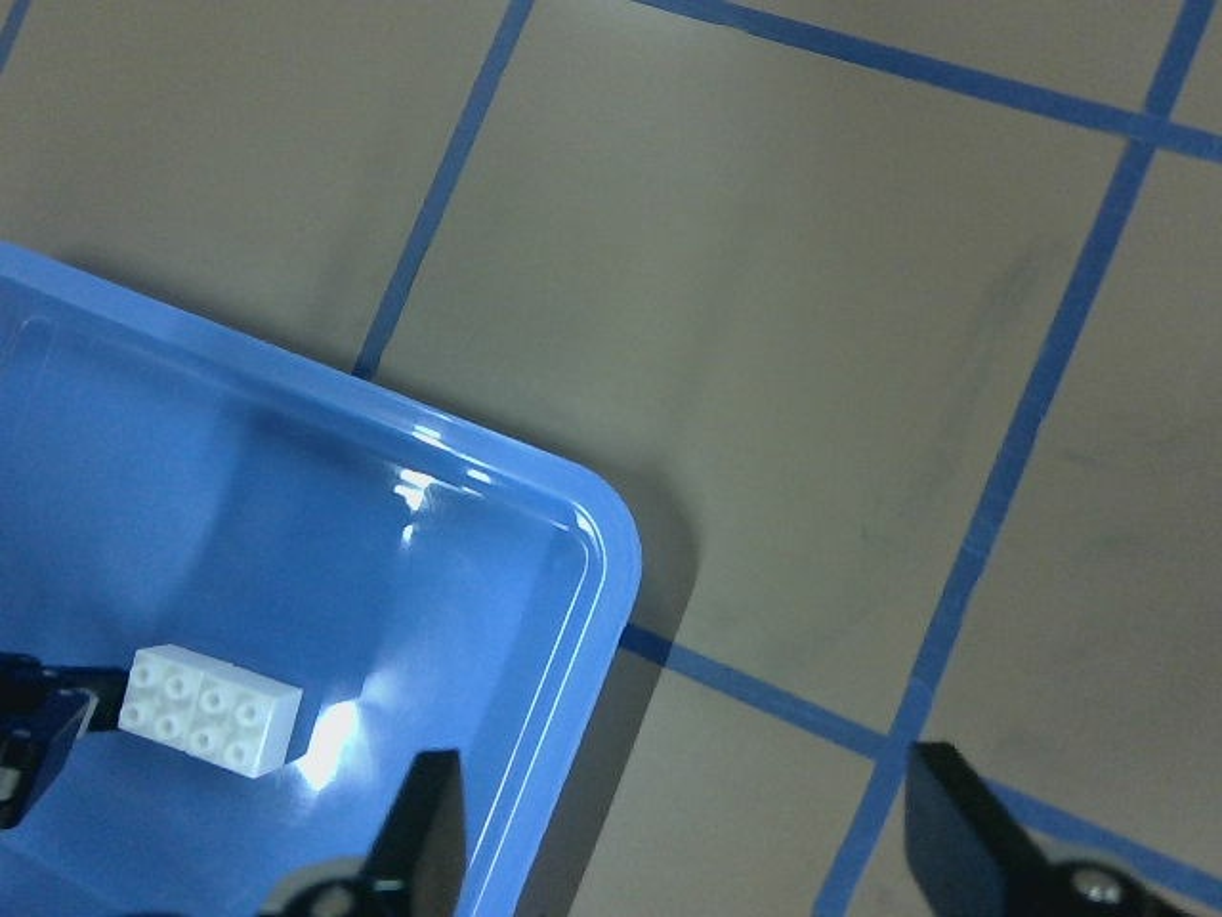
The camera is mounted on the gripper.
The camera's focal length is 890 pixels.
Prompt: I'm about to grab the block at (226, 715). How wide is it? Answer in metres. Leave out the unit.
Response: 0.035

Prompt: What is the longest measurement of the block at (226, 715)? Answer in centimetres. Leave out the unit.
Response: 6.6

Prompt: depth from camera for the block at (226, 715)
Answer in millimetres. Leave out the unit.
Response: 340

